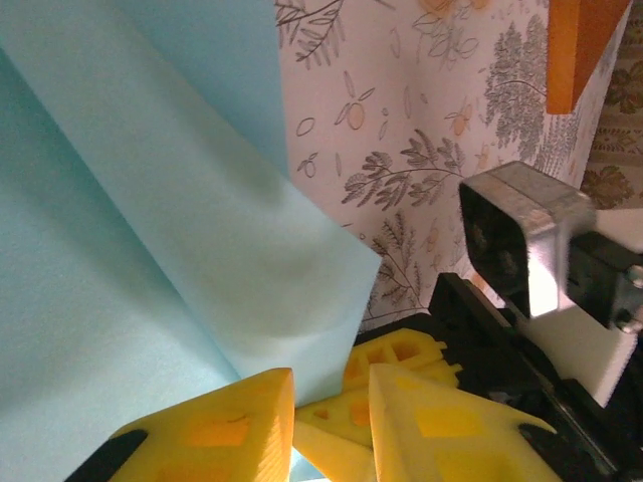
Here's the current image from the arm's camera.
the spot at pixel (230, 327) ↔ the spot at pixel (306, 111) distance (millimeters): 70
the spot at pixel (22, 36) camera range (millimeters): 68
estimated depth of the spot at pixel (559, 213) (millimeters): 108
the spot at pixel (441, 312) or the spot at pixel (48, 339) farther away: spot at pixel (441, 312)
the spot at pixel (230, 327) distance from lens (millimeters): 117
